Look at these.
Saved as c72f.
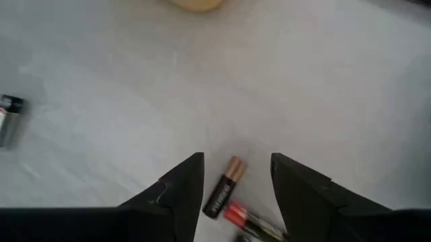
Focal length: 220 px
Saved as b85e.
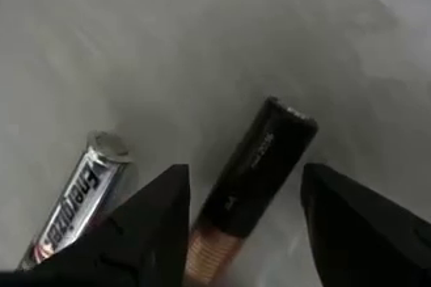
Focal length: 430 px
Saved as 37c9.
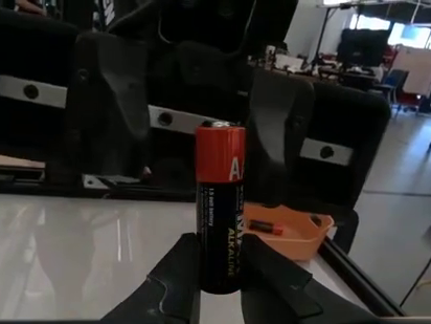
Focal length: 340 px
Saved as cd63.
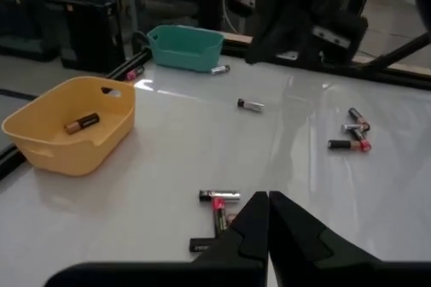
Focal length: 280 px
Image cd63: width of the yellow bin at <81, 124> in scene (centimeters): 16
